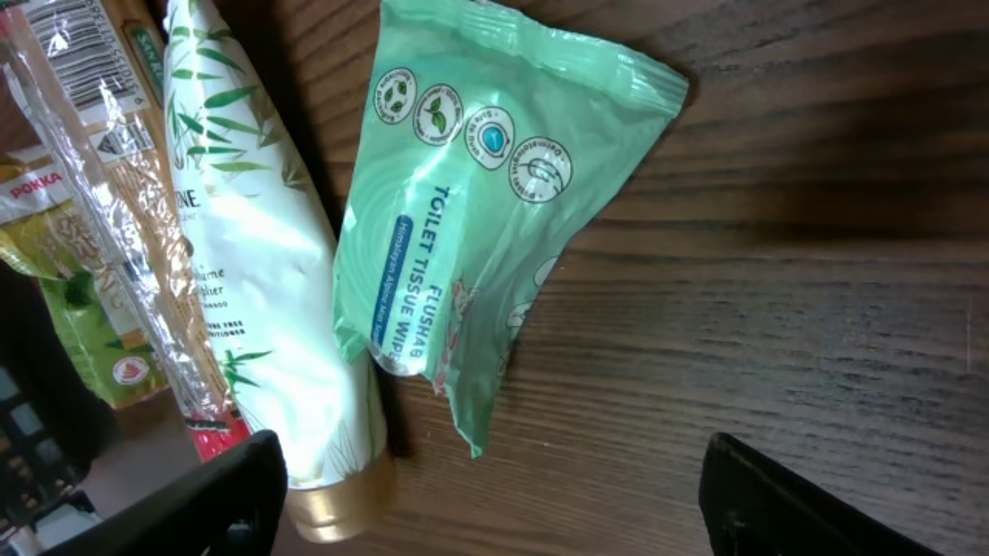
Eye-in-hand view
image from the wrist: is it up or down to get on the teal packet seen at (519, 110)
Answer in JSON.
Answer:
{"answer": "up"}
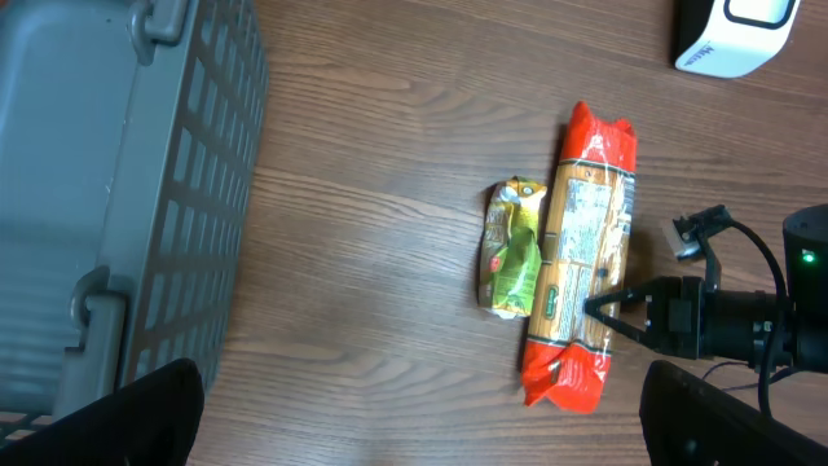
image from the wrist: is it up or down to get on the grey plastic basket seen at (131, 135)
Answer in JSON.
Answer:
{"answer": "up"}
